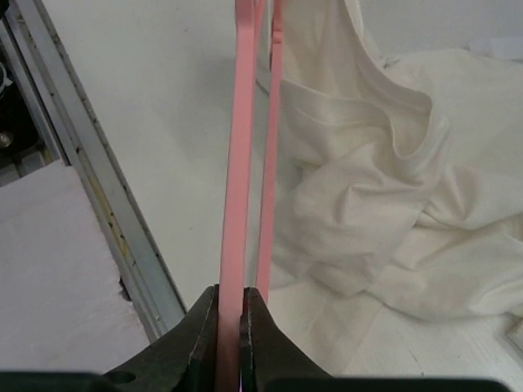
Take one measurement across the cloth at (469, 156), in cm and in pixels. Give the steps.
Physical size ≈ 23.6 cm
Opposite edges: (403, 312), (510, 63)
Apparent size = √((510 - 403)² + (312 - 63)²) = 271 px
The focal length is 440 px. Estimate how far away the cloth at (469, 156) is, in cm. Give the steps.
Depth = focal length × physical size / apparent size = 440 × 23.6 / 271 = 38.3 cm
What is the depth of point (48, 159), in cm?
46.5
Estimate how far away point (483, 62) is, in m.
0.381
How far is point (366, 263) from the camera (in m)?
0.364
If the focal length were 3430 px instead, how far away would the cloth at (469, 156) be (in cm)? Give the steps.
Depth = focal length × physical size / apparent size = 3430 × 23.6 / 271 = 298.7 cm
